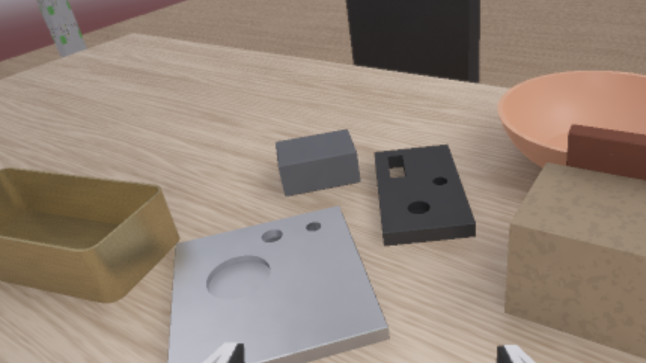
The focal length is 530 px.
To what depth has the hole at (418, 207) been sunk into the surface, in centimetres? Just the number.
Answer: 0.6
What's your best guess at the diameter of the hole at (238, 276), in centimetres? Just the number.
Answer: 3.2
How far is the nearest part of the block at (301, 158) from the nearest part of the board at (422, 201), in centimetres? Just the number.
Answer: 1.0
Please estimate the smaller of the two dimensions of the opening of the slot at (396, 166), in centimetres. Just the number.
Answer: 1.0
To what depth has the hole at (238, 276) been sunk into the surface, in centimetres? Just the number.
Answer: 0.4
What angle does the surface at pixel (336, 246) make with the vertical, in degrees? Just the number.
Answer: 90
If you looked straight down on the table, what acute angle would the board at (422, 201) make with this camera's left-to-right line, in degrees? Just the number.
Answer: 88
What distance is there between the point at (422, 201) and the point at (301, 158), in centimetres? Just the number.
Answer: 8.1
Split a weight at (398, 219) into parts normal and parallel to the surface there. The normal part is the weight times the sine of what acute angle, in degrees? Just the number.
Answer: 90
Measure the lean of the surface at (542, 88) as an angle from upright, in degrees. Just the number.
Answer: 24
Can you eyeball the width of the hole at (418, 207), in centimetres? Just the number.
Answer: 1.3
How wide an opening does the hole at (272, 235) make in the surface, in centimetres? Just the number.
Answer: 1.2
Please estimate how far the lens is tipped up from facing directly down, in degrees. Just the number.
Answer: 59
